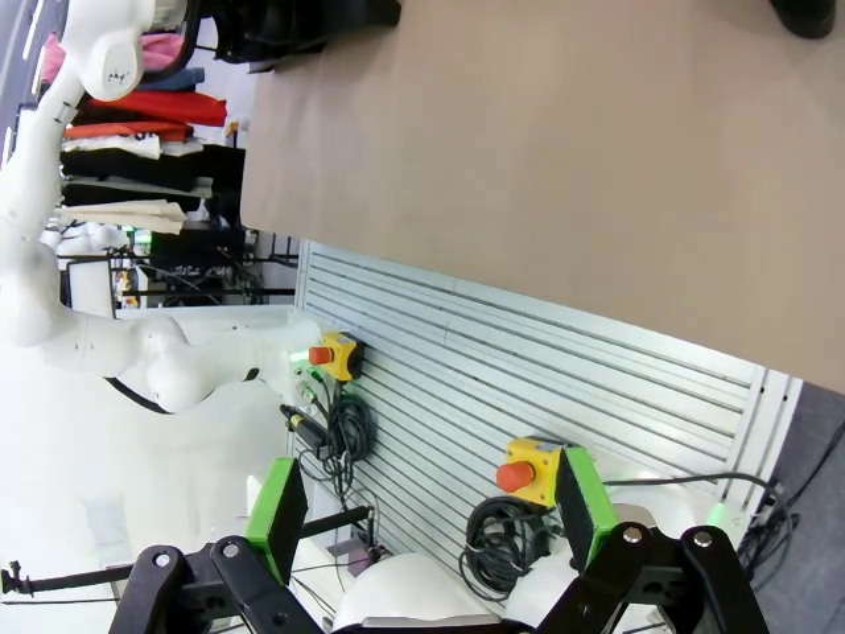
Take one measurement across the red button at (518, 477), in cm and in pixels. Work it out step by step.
True size ≈ 4.8 cm
Edge pixels: (497, 477), (534, 477)
Size in pixels = 534 − 497 = 37 px
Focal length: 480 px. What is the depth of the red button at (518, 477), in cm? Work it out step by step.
Depth = focal length × true size ÷ size in pixels = 480 × 4.8 ÷ 37 = 62.3 cm
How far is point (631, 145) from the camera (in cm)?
40.7
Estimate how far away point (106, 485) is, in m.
1.697
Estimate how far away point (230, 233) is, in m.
3.083
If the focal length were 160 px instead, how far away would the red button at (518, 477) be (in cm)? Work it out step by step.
Depth = focal length × true size ÷ size in pixels = 160 × 4.8 ÷ 37 = 20.8 cm
